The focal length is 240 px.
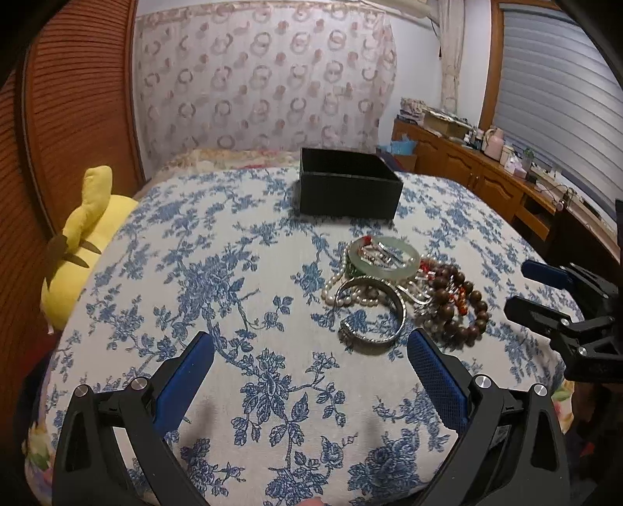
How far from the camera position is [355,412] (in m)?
0.130

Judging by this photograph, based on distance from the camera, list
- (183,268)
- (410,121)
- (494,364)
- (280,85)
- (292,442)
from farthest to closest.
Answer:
(410,121)
(280,85)
(183,268)
(494,364)
(292,442)

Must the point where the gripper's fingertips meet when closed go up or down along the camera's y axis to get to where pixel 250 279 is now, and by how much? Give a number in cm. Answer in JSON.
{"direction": "up", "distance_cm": 2.2}

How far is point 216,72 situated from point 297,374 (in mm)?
2193

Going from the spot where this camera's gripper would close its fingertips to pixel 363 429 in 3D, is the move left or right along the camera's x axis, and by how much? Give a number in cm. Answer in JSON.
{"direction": "right", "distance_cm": 3.3}

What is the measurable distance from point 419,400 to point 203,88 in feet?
7.379

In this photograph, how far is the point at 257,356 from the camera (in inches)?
6.16

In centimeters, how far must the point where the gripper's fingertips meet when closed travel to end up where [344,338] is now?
5.3

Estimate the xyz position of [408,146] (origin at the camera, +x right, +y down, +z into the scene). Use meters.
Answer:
(0.828, -1.006, 1.748)

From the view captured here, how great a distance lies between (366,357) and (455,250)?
205mm

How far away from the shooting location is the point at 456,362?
0.078 metres

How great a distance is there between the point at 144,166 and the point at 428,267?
245.3 cm

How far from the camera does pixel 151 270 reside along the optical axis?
0.208m

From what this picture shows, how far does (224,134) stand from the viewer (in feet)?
5.815

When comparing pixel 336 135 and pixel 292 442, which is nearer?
pixel 292 442

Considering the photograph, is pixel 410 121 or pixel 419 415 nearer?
pixel 419 415

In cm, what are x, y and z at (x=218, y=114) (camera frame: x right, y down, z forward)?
(-78.6, -127.9, 163.1)

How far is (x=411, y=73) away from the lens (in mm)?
1618

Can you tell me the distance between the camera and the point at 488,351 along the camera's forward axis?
162 mm

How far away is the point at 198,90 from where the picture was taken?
1436mm

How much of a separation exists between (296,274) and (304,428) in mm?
135

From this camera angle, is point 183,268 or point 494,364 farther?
point 183,268

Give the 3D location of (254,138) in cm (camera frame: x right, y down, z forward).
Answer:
(-49.7, -111.3, 186.7)

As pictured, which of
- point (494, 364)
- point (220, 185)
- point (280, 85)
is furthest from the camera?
point (280, 85)

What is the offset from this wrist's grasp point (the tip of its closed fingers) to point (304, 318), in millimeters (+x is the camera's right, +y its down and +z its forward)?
(-5, 8, 54)

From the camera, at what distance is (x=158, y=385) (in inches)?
2.54

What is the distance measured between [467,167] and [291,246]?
1629mm
